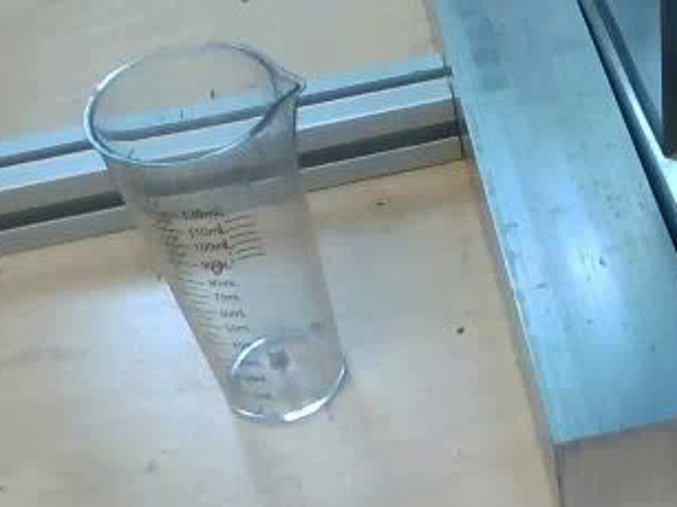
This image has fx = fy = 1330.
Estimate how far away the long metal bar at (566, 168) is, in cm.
42.7
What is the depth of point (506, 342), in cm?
45.1
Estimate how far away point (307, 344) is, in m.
0.421
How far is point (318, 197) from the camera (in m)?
0.511
